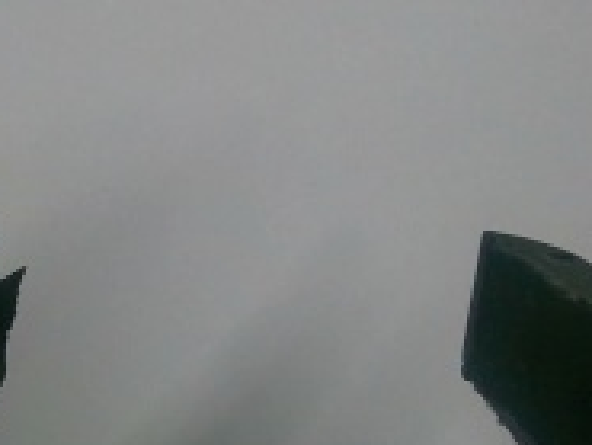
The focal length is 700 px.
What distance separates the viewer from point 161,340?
6.57 inches

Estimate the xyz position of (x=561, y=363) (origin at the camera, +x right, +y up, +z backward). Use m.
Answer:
(0.031, -0.017, -0.088)

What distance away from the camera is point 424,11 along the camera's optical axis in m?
0.258

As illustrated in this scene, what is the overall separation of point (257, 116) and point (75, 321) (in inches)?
3.38

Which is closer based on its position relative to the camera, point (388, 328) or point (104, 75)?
point (388, 328)

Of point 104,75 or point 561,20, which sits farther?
point 561,20

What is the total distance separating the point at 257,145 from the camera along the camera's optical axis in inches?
8.16

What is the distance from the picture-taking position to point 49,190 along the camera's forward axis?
0.595ft

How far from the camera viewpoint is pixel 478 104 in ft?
0.782

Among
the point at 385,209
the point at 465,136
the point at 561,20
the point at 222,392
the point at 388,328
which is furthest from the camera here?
the point at 561,20

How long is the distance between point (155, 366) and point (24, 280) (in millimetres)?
40

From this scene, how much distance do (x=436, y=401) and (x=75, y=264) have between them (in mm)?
96

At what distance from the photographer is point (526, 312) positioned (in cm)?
9.4

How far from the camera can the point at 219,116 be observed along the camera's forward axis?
20.9 cm

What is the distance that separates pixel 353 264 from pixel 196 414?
0.199 ft

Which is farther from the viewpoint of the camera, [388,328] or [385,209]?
[385,209]

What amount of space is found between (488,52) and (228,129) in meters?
0.101

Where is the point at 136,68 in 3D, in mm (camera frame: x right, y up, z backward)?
(-50, 48, -212)

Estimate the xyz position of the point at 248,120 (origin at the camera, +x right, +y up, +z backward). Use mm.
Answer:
(-15, 31, -212)

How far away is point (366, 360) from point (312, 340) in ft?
0.047

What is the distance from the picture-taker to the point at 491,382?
10.1cm

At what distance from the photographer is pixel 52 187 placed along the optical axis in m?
0.182

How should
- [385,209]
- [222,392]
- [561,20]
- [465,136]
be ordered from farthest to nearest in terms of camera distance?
[561,20]
[465,136]
[385,209]
[222,392]
